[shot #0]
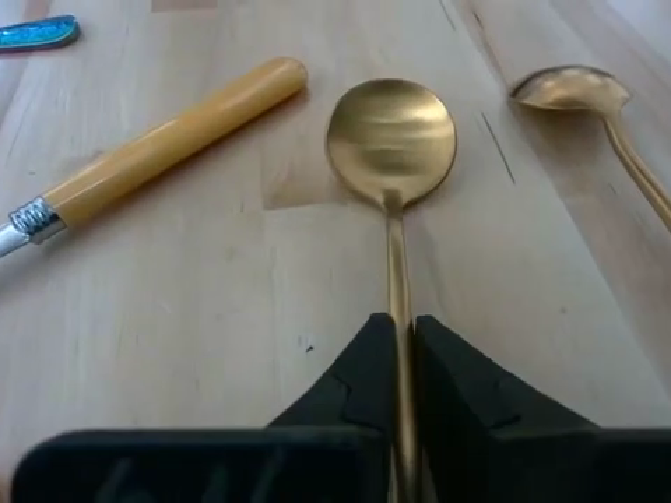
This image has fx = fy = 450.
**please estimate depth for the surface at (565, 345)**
About 95 millimeters.

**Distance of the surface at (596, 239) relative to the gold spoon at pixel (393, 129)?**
About 58 millimeters, straight-line.

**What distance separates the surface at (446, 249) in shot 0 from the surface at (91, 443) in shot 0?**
They're about 84 millimeters apart.

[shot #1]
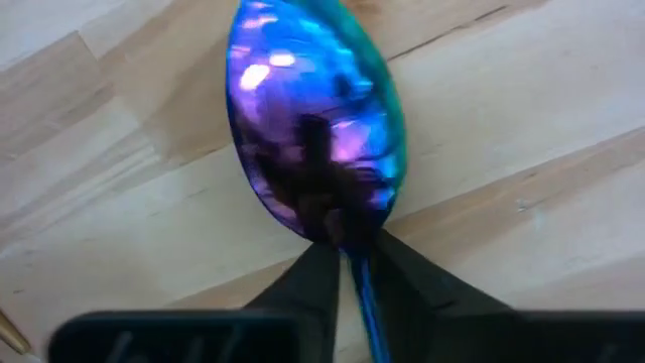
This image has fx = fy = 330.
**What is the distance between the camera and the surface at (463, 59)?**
The surface at (463, 59) sits about 79 millimeters away.

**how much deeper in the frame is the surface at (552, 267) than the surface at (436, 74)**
Just about 24 millimeters.

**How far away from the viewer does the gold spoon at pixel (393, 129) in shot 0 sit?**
Roughly 121 millimeters.

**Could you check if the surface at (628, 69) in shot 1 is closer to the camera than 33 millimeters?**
no

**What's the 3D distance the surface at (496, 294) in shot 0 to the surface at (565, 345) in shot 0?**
Somewhere around 18 millimeters.

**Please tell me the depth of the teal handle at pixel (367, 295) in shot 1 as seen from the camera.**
It's roughly 100 millimeters from the lens.

